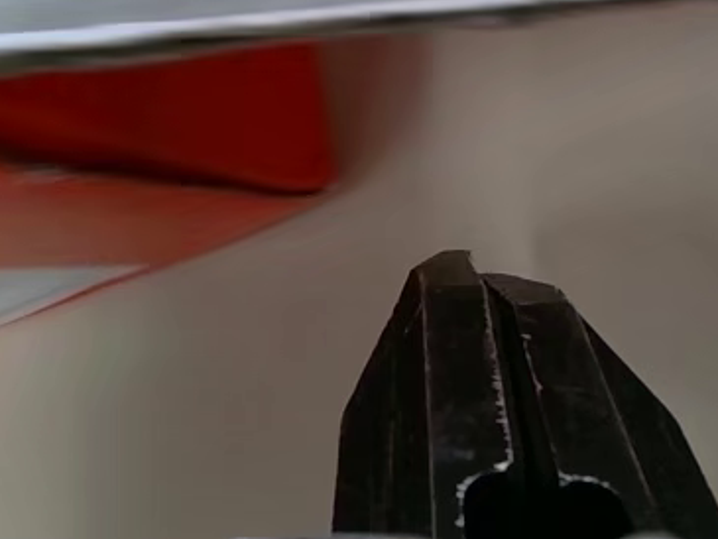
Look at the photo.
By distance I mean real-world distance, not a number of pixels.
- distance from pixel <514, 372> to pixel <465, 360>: 0.5 centimeters
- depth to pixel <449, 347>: 7.2 centimeters
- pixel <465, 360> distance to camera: 7.1 centimeters
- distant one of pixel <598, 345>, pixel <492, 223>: pixel <492, 223>
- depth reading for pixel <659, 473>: 6.3 centimeters
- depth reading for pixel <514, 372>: 7.2 centimeters
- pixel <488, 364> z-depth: 7.1 centimeters
